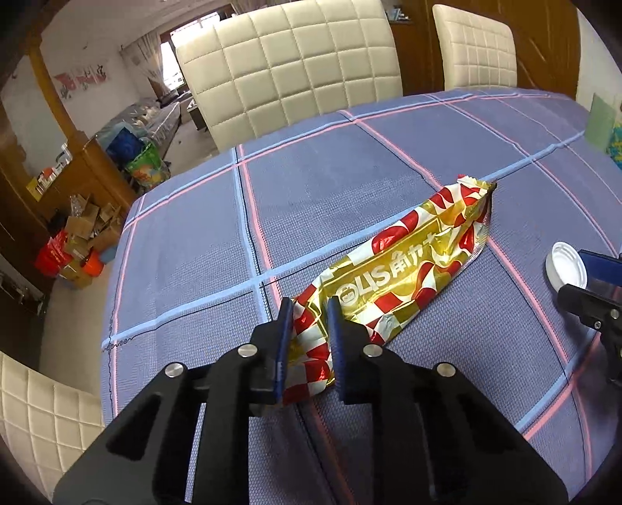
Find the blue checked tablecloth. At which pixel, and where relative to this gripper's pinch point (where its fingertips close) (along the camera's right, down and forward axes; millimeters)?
(187,249), offset (-107, -35, 60)

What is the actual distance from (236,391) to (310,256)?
109 millimetres

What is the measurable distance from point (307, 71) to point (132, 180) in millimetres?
2171

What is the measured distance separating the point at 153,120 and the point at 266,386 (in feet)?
14.274

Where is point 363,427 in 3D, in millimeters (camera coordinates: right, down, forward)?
(26, 86, 91)

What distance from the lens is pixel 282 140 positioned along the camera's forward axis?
266 mm

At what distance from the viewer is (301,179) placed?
210 mm

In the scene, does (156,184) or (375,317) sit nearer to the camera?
(375,317)

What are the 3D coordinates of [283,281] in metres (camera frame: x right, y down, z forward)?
(-0.017, 0.020, 0.151)

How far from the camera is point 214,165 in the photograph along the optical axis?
0.271m

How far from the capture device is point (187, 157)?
7.264ft

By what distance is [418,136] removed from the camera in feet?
0.722

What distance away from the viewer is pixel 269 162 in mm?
240

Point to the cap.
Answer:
(566, 268)

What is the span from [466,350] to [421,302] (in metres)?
0.039

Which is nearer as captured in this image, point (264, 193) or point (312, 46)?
point (264, 193)

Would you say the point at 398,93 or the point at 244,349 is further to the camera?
the point at 398,93

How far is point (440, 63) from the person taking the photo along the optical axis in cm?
44.1

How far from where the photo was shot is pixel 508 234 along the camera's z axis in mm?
131
